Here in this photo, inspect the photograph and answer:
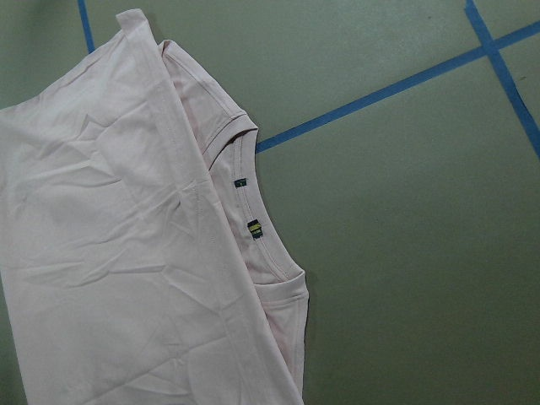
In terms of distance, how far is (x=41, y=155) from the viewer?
489 millimetres

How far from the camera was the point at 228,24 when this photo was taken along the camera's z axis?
0.434 metres

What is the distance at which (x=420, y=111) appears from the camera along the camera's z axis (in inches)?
14.00

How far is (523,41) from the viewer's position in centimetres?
33.7

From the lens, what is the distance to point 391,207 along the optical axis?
35.1cm

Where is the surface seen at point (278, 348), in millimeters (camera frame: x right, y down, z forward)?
(7, 137, 364)

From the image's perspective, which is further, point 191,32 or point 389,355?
point 191,32

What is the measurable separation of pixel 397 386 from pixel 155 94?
386mm

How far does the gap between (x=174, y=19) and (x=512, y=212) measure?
0.408 meters

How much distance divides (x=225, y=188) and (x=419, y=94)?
8.16 inches

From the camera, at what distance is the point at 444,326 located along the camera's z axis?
0.324m

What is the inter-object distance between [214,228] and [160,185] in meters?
0.084

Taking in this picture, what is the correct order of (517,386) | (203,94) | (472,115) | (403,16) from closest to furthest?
(517,386)
(472,115)
(403,16)
(203,94)

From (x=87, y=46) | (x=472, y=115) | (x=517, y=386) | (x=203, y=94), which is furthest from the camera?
(x=87, y=46)

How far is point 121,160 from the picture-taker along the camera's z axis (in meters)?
0.449

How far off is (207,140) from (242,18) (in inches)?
5.58

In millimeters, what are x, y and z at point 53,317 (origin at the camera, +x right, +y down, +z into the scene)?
(-249, 133, 445)

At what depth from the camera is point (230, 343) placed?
0.378 m

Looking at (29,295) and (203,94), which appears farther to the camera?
(29,295)

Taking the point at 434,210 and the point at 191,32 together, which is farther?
the point at 191,32

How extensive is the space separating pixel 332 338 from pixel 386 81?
0.801 feet

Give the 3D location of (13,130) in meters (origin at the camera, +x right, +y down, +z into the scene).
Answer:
(-0.340, -0.093, 0.513)

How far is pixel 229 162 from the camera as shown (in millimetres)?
407
